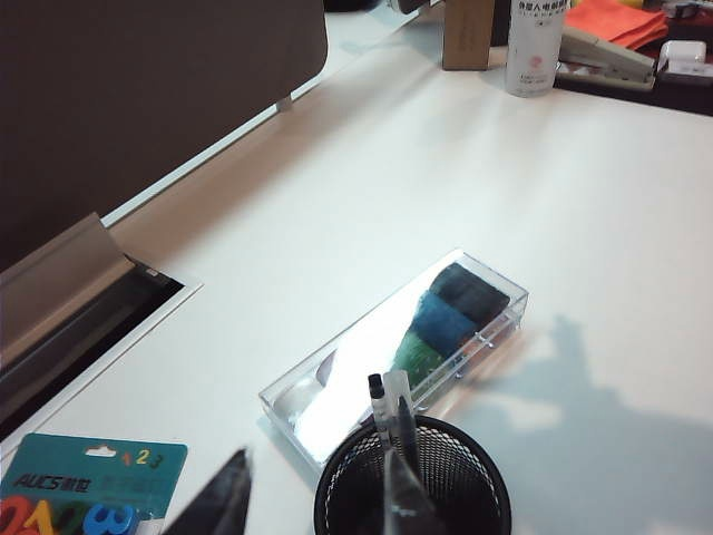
Which is closer to the camera if you compare the pen container seen at (468,490) and the teal number card seen at (90,485)? The pen container.
How far away from the viewer does the spot at (364,303) sit? No need to be exact. 45 cm.
Given the spot at (421,397) and the spot at (330,33), return the one closer to the camera. The spot at (421,397).
30 cm — is the spot at (609,81) closer than that to the camera? Reply YES or NO. NO.
how far is it the teal number card seen at (90,485) to the pen container seen at (468,490)
No need to be exact. 26 cm.
need distance the spot at (330,33) to the spot at (364,303)
No need to be exact. 64 cm.
What's the camera depth reading for the spot at (413,42)? No need to be exact. 84 cm.
